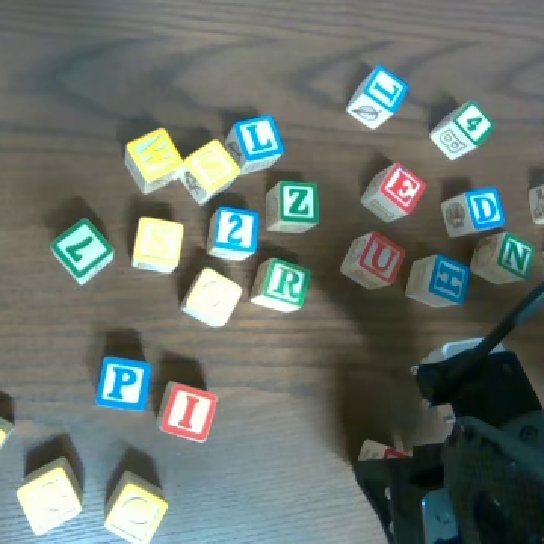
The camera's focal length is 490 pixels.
Prompt: Would sliding the cube at (393, 191) rightward in the image start closing the horizontal gap to the blue block at (126, 372)?
(A) yes (B) no
Response: B

Prompt: Hooking the blue block at (126, 372) and towing it rightward across the picture would take it which way, toward the centre or away from the centre?
(A) toward the centre (B) away from the centre
Response: A

Prompt: From the camera's view, which way should the cube at (393, 191) not be slid if it is meant to get closer to the yellow block at (47, 496) sideways: left or right?
(A) right (B) left
Response: A

